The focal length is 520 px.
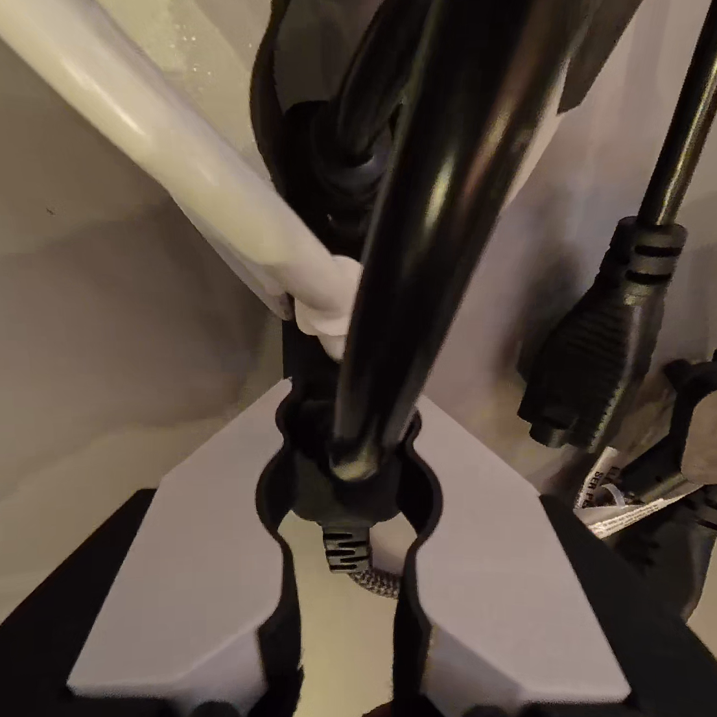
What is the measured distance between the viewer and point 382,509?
13.4cm

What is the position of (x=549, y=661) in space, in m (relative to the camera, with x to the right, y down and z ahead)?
(0.024, 0.039, 0.061)

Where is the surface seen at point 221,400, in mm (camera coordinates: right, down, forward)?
(-48, 17, 179)

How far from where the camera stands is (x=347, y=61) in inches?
6.58

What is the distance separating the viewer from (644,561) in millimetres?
172

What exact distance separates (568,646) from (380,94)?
8.1 centimetres

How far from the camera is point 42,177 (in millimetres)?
169

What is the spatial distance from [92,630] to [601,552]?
0.076 m

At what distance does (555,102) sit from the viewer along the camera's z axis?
9.5 cm

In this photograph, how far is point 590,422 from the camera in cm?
15.3

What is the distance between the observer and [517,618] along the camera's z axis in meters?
0.067

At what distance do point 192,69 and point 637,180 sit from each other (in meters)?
0.139

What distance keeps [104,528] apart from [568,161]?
163 mm

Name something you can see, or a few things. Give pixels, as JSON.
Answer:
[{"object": "thick black cord", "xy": [453, 155]}, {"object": "braided cable", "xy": [369, 575]}]

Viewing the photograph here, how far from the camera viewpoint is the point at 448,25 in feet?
0.135
